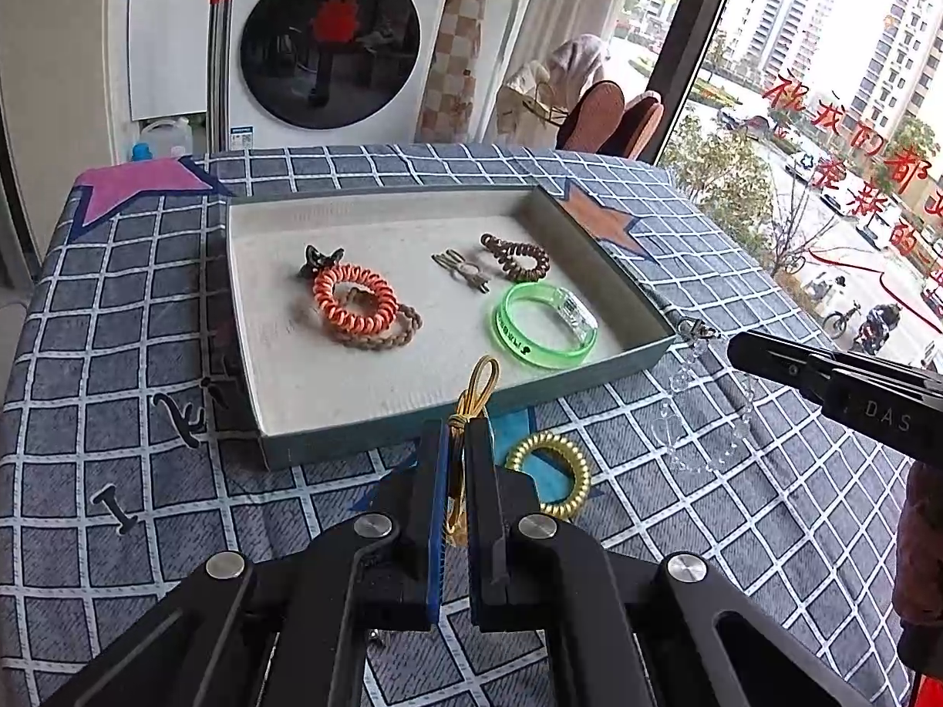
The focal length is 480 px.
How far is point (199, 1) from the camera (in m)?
0.861
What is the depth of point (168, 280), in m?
0.301
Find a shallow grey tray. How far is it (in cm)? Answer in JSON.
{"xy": [375, 428], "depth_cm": 22.9}
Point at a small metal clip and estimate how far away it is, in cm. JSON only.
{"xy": [462, 269], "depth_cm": 37.1}
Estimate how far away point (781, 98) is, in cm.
86.8
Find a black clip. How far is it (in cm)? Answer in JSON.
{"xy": [321, 260], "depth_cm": 31.9}
